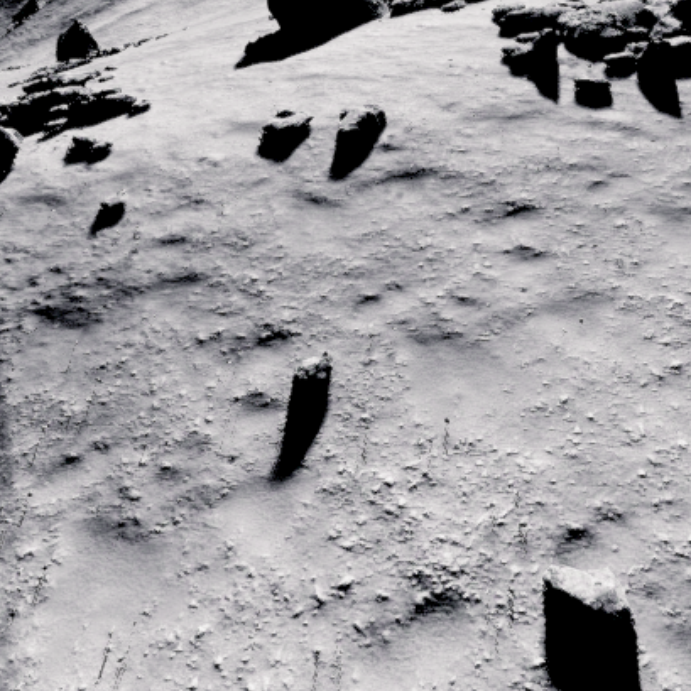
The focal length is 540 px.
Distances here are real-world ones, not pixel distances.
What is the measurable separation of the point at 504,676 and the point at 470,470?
1.85 meters

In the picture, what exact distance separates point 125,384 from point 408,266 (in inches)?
164

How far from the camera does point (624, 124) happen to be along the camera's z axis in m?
9.21

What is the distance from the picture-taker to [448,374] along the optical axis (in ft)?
20.9

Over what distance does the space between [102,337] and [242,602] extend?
481 centimetres

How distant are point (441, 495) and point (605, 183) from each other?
5.90m

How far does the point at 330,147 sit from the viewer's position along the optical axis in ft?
35.0

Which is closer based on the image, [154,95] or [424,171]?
[424,171]

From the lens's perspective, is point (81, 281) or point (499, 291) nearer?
point (499, 291)

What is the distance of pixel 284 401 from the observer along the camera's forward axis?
6.80 m

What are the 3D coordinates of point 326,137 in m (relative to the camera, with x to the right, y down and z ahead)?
(-0.31, -4.19, 10.97)

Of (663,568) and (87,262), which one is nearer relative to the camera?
(663,568)

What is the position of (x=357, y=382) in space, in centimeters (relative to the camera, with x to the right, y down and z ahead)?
(19, 45, 668)

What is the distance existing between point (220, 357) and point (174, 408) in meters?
0.87

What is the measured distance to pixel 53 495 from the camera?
22.4 feet

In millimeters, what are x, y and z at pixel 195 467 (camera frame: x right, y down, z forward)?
(-1665, 1386, 6536)

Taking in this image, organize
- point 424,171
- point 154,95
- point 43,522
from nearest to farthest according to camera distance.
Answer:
point 43,522
point 424,171
point 154,95

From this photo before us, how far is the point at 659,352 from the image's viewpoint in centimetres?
581

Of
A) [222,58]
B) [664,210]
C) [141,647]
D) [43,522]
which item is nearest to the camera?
[141,647]

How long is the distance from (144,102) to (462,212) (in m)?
9.91

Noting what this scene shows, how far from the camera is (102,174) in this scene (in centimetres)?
1190

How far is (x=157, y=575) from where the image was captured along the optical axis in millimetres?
5696

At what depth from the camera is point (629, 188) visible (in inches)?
312
